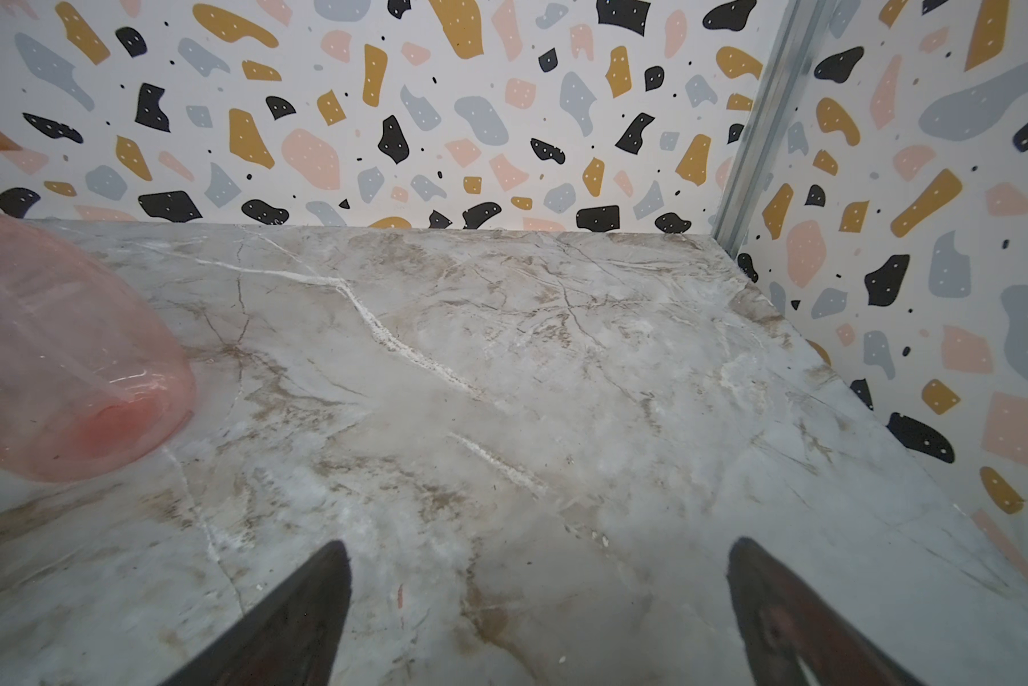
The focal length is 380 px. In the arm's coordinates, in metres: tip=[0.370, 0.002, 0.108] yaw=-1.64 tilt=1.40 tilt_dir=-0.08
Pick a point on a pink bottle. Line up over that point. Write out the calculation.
Pink bottle: at (89, 367)
Where the gripper would land: (525, 685)
Error right in the image ≈ -0.214 m
Error up in the image ≈ 0.090 m
Image right, in the arm's axes = (cos(yaw), sin(yaw)) = (cos(-1.64), sin(-1.64)) = (-0.069, -0.998)
Image up, in the arm's axes = (-sin(yaw), cos(yaw)) = (0.998, -0.069)
Move = error right × image right + error up × image up = -0.214 × (-0.069, -0.998) + 0.090 × (0.998, -0.069) = (0.105, 0.207) m
New position = tip + move = (0.370, 0.002) + (0.105, 0.207) = (0.475, 0.209) m
Length of the move = √(0.105² + 0.207²) = 0.232 m
Lined up to begin with (within 0.02 m)? 0.232 ≥ 0.02, so no
